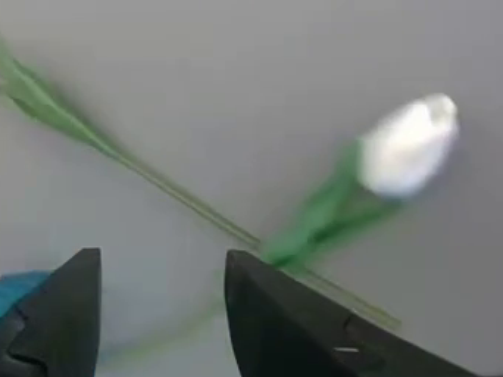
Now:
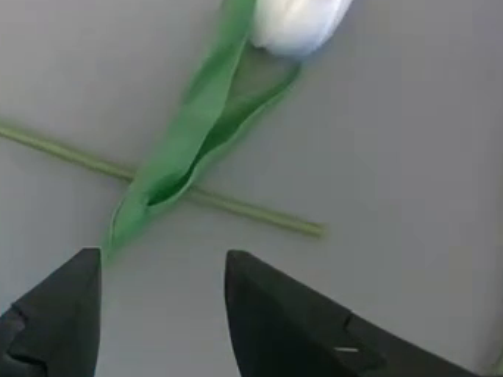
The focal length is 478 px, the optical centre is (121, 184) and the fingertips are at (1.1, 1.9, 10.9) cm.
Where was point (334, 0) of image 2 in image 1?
[420, 169]
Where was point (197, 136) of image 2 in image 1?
[310, 233]
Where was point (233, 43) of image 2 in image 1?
[341, 181]
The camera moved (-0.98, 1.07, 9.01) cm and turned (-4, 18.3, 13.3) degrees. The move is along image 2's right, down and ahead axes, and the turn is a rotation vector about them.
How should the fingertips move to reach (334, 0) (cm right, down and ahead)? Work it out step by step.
Match in image 1: (420, 169)
Lens distortion: small
Corrected for the turn = (420, 169) rotated by (4, -18.3, -13.3) degrees = (227, 95)
Disparity in x = 227 - 334 = -107 px
Pixels from centre = 227 - 121 = 106 px
Depth = (focal length * move right - pixels from centre * move ahead) / disparity = (478 * (-0.98) - 106 * 9.01) / (-107) = (-468.44 - 955.06) / (-107) = -1423.5 / (-107) = 13.3 cm
Right of the camera = (x - centre x) * depth / focal length = (334 - 121) * 13.3 / 478 = 5.9 cm
Down from the camera = (y - centre y) * depth / focal length = (0 - 184) * 13.3 / 478 = -5.1 cm
Offset = (right, down, depth) - fingertips = (5.9, -5.1, 13.3) - (1.1, 1.9, 10.9) = (4.8, -7.0, 2.4) cm
Is that point where the fingertips would close? no
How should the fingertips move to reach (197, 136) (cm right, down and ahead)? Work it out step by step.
Match in image 1: (310, 233)
Lens distortion: small
Corrected for the turn = (310, 233) rotated by (4, -18.3, -13.3) degrees = (151, 173)
Disparity in x = 151 - 197 = -46 px
Pixels from centre = 151 - 121 = 30 px
Depth = (focal length * move right - pixels from centre * move ahead) / disparity = (478 * (-0.98) - 30 * 9.01) / (-46) = (-468.44 - 270.3) / (-46) = -738.74 / (-46) = 16.1 cm
Right of the camera = (x - centre x) * depth / focal length = (197 - 121) * 16.1 / 478 = 2.6 cm
Down from the camera = (y - centre y) * depth / focal length = (136 - 184) * 16.1 / 478 = -1.6 cm
Offset = (right, down, depth) - fingertips = (2.6, -1.6, 16.1) - (1.1, 1.9, 10.9) = (1.5, -3.5, 5.2) cm
Is that point where the fingertips would close? no
